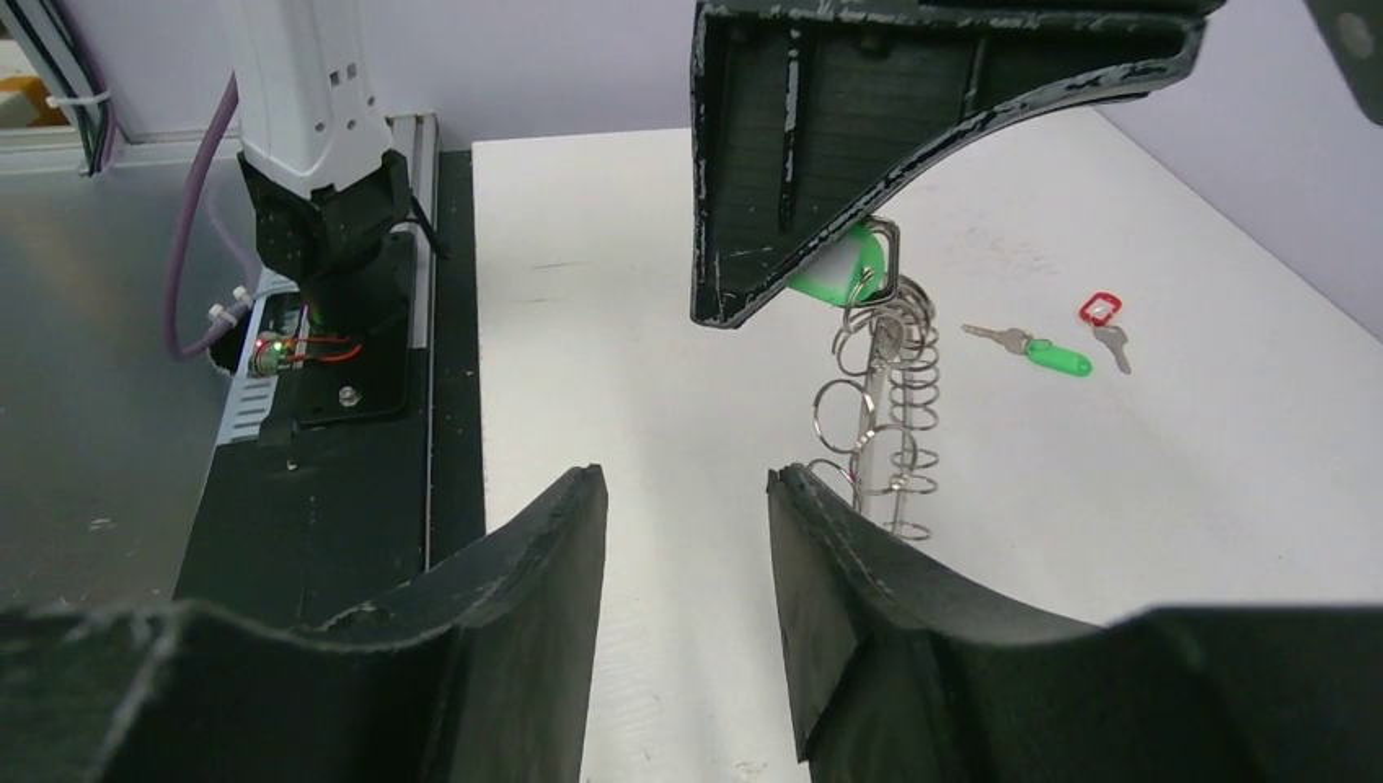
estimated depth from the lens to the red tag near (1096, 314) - 56.3 centimeters.
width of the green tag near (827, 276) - 2.2 centimeters.
